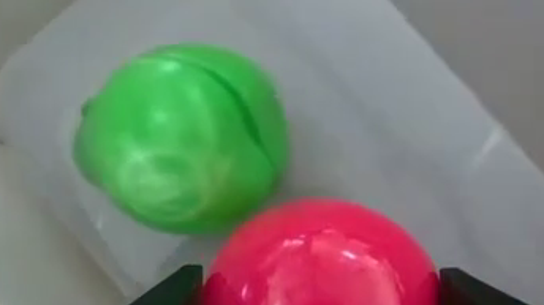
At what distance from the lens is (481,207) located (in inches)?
6.22

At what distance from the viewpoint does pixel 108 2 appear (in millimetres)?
169

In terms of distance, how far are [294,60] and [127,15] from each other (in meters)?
0.06

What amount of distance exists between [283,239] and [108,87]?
0.189 ft

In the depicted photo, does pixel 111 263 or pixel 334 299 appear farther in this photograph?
pixel 111 263

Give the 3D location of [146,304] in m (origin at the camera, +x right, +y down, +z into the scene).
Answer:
(-0.021, 0.026, 0.085)

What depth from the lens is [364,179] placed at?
160mm

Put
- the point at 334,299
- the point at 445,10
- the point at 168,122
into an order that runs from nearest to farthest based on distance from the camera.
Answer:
1. the point at 334,299
2. the point at 168,122
3. the point at 445,10

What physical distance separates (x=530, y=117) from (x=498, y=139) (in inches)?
0.58

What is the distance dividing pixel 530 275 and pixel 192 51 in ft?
0.40

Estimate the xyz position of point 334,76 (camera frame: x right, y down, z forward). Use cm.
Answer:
(2.0, -2.4, 16.5)

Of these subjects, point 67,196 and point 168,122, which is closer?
point 168,122

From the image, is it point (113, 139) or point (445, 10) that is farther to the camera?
point (445, 10)

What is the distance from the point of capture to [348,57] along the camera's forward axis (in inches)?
6.55

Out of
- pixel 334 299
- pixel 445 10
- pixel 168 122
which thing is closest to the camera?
pixel 334 299

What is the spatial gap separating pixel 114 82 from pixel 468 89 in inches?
4.23

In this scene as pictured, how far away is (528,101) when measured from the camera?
5.75 inches

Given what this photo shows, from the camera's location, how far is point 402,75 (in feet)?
0.54

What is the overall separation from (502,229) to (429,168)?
0.098 feet

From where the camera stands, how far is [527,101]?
0.15m

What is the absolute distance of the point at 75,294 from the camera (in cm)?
13.9

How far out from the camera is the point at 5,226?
0.424ft

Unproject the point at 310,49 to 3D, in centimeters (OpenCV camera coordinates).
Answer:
(1.2, -3.2, 16.7)
